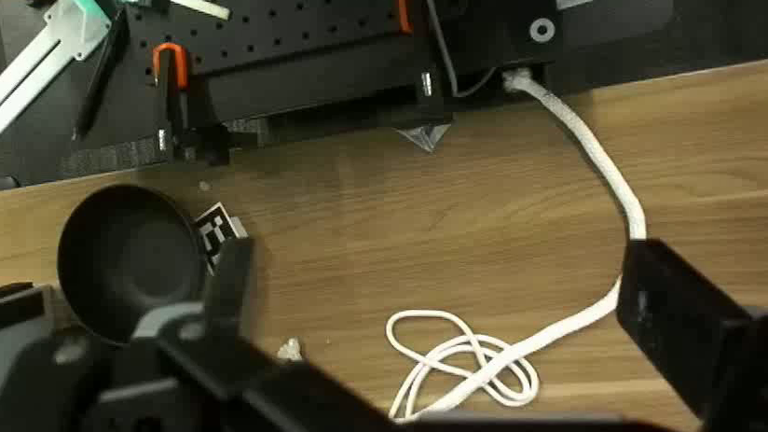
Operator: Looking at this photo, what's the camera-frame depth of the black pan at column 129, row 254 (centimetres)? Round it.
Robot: Around 79 centimetres.
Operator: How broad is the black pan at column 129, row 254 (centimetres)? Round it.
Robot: Around 15 centimetres.
